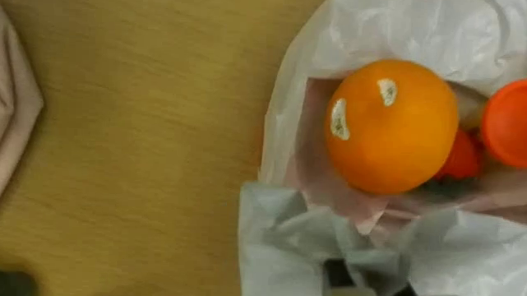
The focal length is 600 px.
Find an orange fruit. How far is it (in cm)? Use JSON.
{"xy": [390, 127], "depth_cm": 31.8}
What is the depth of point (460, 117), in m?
0.397
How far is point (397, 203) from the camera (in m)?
0.374
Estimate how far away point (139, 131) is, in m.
0.390
